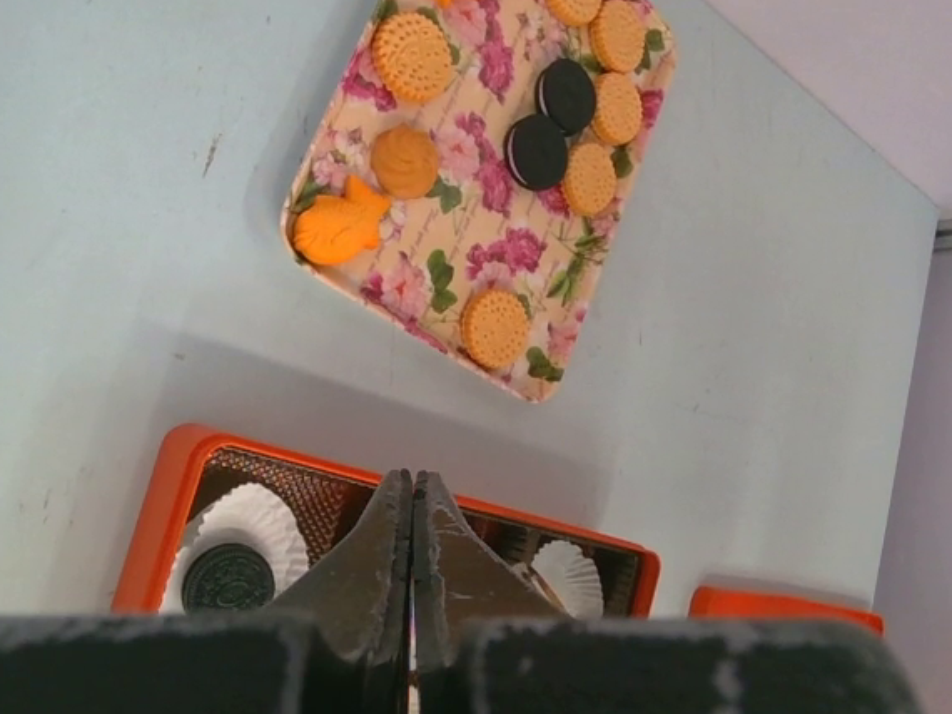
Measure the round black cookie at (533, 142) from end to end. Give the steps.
Actual span ≈ 4.6 cm
Endpoints: (526, 116), (546, 188)
Apparent span = √((546 − 526)² + (188 − 116)²) = 75 px
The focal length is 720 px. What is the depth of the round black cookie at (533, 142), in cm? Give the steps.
Distance = focal length × actual span / apparent span = 720 × 4.6 / 75 = 44.2 cm
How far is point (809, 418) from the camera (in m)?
0.673
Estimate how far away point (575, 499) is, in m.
0.509
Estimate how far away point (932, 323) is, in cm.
83.2
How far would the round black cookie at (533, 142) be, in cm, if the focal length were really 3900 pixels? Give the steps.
Distance = focal length × actual span / apparent span = 3900 × 4.6 / 75 = 239.2 cm
